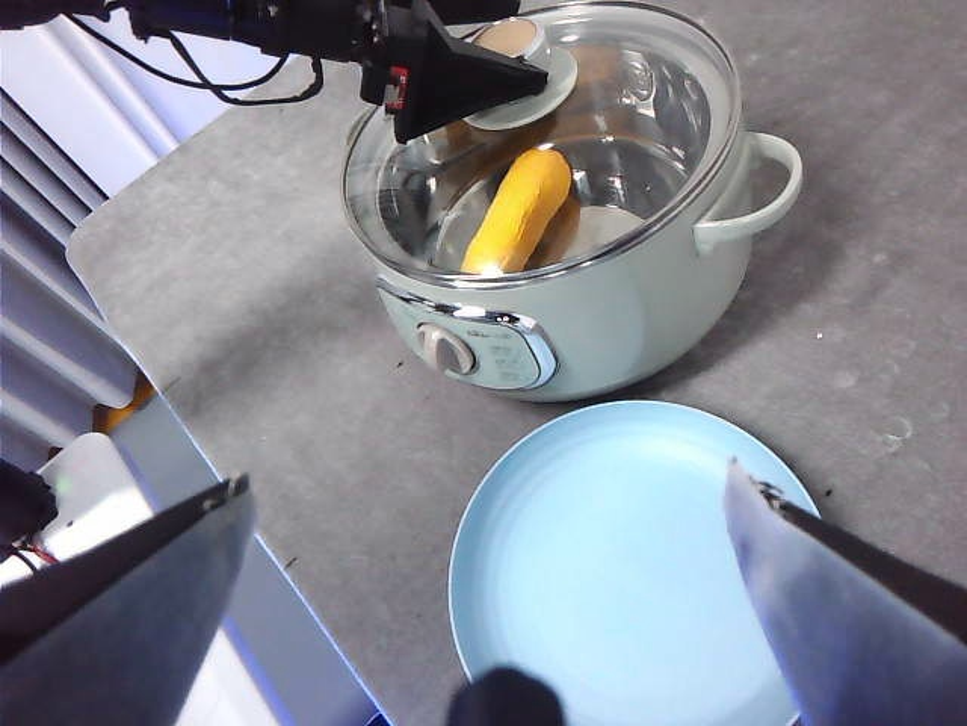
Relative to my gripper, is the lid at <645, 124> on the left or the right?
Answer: right
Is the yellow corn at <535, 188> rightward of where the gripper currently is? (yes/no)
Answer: yes
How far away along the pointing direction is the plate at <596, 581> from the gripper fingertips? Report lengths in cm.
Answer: 19.1 centimetres
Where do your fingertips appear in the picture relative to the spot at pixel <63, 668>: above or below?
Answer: above
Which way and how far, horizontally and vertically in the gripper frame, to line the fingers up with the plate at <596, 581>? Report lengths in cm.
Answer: right 5.6 centimetres, down 17.7 centimetres
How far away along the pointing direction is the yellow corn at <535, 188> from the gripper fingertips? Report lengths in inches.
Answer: 13.7 inches
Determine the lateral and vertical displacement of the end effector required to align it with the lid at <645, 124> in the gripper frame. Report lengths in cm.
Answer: right 10.3 centimetres, up 5.4 centimetres
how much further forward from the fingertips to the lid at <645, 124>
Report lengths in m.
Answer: 0.377 metres
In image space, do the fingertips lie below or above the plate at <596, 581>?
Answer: above
